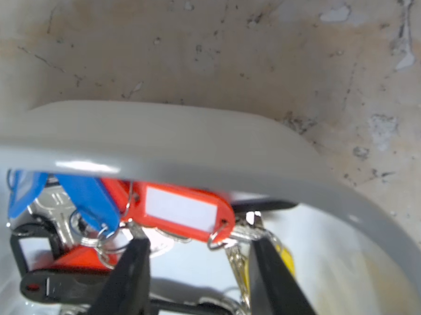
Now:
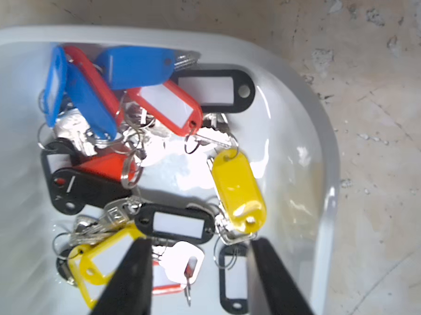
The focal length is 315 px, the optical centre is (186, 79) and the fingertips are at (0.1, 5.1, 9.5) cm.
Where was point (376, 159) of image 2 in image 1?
out of view
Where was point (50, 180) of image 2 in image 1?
[23, 281]
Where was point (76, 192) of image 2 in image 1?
[57, 294]
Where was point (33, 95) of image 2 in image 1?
[0, 172]
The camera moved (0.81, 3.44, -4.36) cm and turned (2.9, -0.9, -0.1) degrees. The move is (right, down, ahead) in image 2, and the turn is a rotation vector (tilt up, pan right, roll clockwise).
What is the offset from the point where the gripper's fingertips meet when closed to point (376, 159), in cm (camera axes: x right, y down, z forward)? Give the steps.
Match in image 1: out of view, so can't triangulate
Estimated depth ≈ 17.4 cm
Right of the camera ≈ 10.5 cm
Down from the camera ≈ 4.2 cm
From the fingertips = (right, down, depth) − fingertips = (10.5, 4.2, 17.4) − (0.1, 5.1, 9.5) = (10.4, -0.9, 7.9) cm
Would the fingertips close on that exact spot? no
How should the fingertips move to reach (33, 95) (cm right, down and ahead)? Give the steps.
Match in image 1: (0, 172)
Lens distortion: small
With the camera's turn undone = (0, 172) rotated by (-2.9, 0.9, 0.1) degrees = (3, 188)
Parallax in y = 188 − 95 = 93 px
Pixels from centre = 188 − 79 = 109 px
Depth = (focal length × move down − pixels from centre × move ahead) / parallax = (315 × 3.44 − 109 × (-4.36)) / 93 = (1083.6 − (-475.24)) / 93 = 1558.84 / 93 = 16.8 cm
Right of the camera = (x − centre x) × depth / focal length = (33 − 186) × 16.8 / 315 = -8.2 cm
Down from the camera = (y − centre y) × depth / focal length = (95 − 79) × 16.8 / 315 = 0.9 cm
From the fingertips = (right, down, depth) − fingertips = (-8.2, 0.9, 16.8) − (0.1, 5.1, 9.5) = (-8.3, -4.2, 7.3) cm
Would the fingertips close on that exact spot? no
